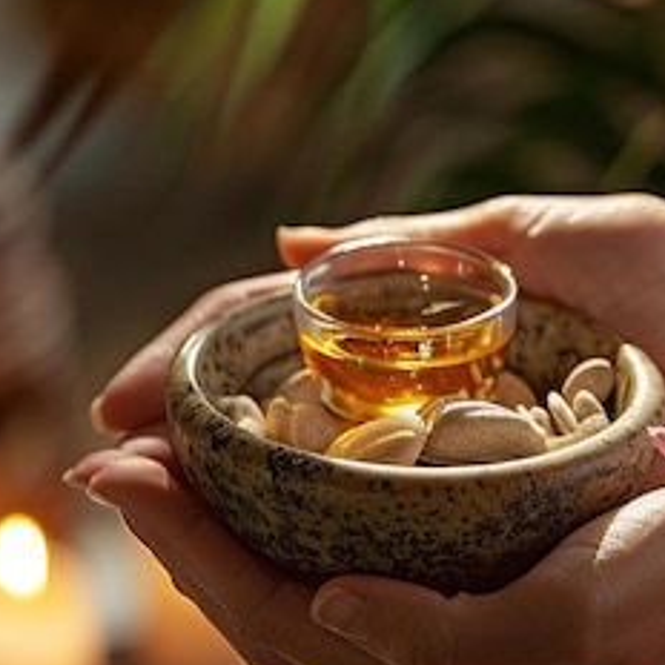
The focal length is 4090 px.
Kindly provide the distance between the speckled bowl near (402, 500) and the glass cup near (402, 322).
They're about 10.4 cm apart.
Kindly provide the distance between the lit candle near (4, 652) and point (414, 551).
They're about 58.7 cm apart.
Kindly provide the distance between point (388, 580) and point (548, 514).
They're about 3.8 cm apart.
Distance of point (548, 514) from the lens?
About 89.5 cm.
what depth is the lit candle near (4, 652) at
Maybe 145.4 cm.
